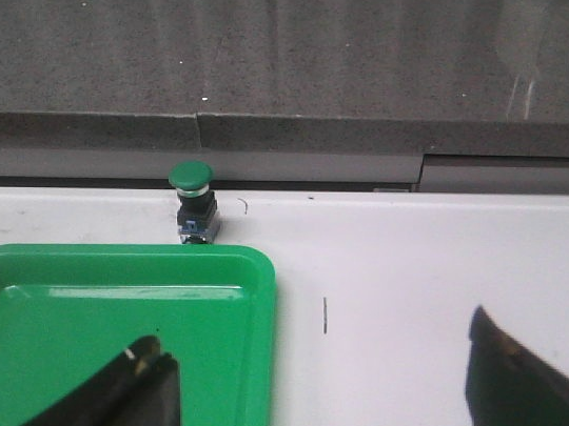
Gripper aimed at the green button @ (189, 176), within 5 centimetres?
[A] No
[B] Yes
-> A
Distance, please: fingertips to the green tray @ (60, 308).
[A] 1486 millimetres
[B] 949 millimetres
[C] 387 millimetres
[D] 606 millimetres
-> C
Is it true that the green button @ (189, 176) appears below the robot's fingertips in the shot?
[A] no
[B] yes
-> A
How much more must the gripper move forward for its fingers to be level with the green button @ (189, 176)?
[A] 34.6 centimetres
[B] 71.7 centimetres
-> A
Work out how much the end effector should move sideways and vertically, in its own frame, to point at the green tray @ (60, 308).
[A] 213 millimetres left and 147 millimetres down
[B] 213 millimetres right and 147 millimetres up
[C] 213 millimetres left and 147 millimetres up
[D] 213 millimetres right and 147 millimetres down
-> A
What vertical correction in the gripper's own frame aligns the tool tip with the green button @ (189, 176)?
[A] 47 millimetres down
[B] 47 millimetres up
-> A
